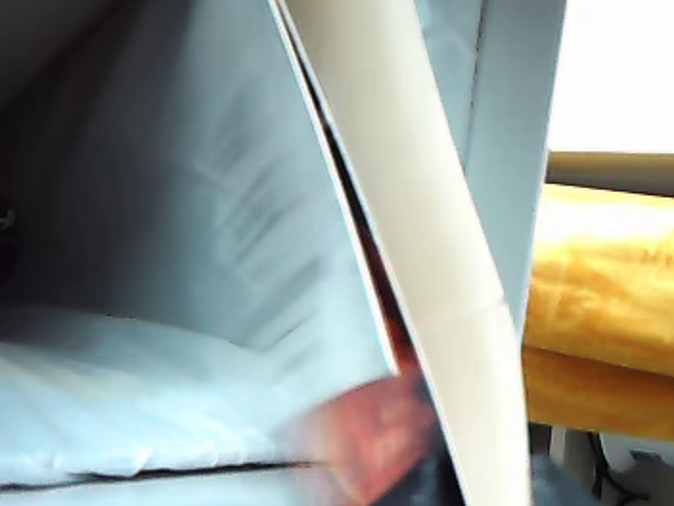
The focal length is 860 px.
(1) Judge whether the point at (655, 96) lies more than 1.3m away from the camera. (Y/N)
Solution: N
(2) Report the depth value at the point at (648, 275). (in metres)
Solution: 0.499m
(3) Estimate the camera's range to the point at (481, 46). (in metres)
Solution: 0.291m
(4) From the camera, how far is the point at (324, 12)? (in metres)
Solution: 0.115m
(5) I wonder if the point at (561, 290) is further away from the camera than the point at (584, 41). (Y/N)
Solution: N
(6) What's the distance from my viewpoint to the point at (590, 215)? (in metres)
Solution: 0.537m
